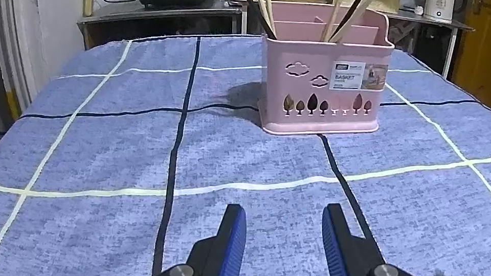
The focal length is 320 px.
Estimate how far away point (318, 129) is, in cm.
37.3
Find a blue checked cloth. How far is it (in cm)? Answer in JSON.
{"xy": [146, 135], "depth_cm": 33.6}
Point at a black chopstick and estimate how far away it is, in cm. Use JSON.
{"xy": [271, 33], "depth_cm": 32.1}
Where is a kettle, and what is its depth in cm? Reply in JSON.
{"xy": [442, 4], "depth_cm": 124.9}
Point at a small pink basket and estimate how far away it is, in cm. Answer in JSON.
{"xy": [316, 87], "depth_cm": 34.8}
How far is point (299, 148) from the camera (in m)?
0.337
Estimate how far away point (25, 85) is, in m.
0.907
